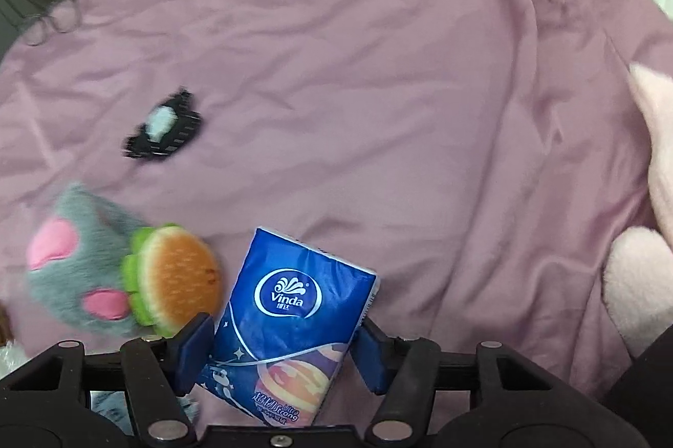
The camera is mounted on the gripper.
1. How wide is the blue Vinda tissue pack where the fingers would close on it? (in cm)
4.3 centimeters
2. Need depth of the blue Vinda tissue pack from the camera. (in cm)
12.0 centimeters
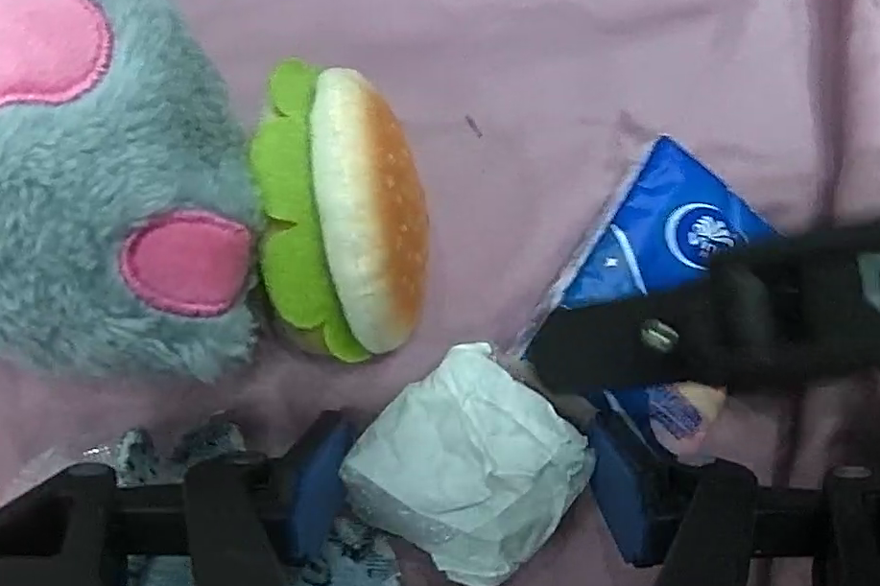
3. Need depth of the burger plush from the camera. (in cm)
12.5 centimeters
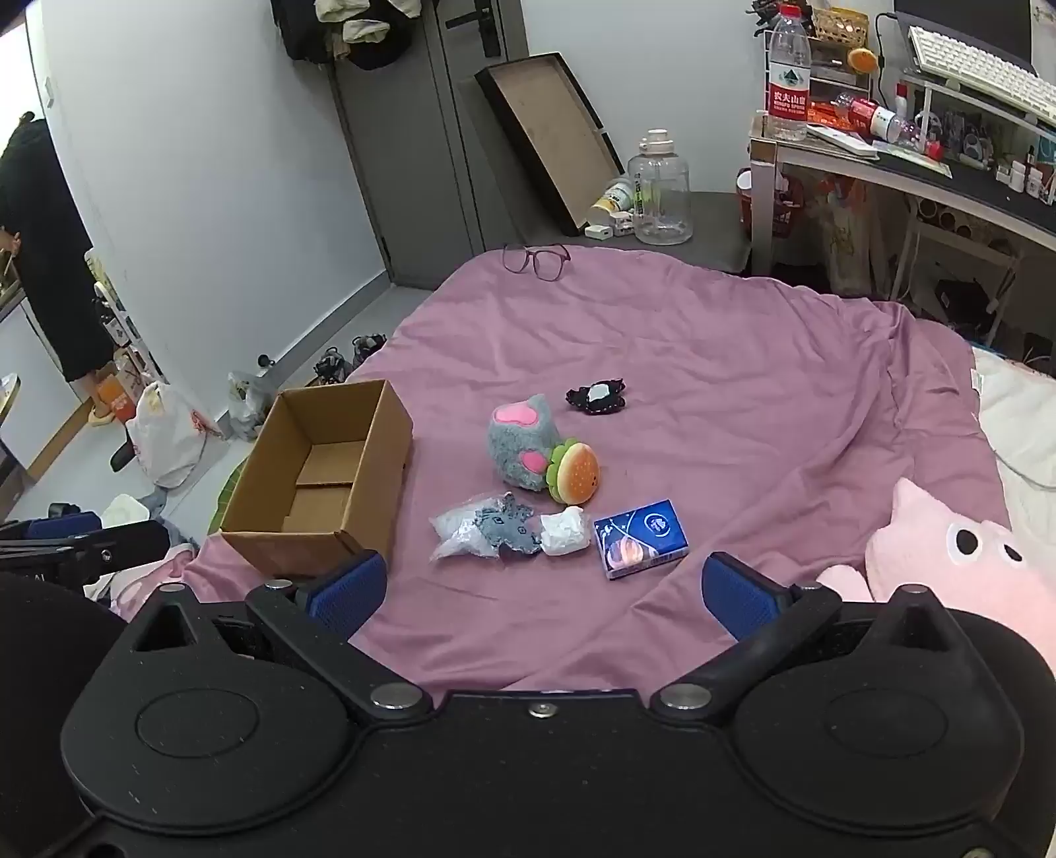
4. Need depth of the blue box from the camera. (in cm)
40.2 centimeters
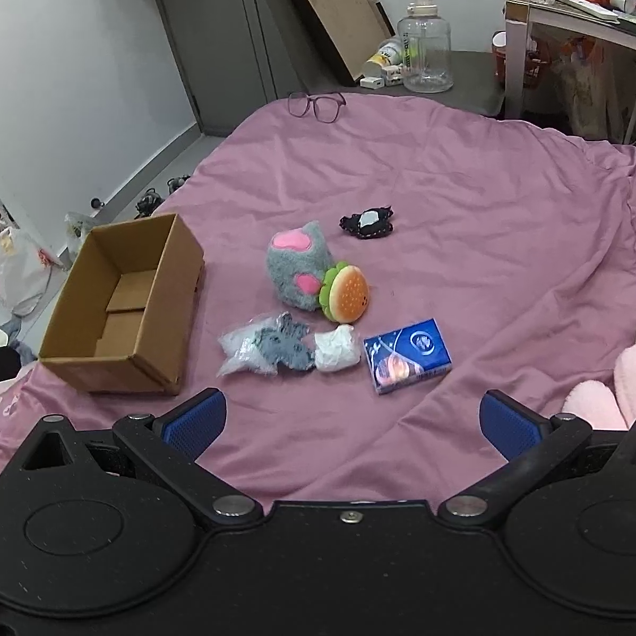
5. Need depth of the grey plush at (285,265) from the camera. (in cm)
39.6 centimeters
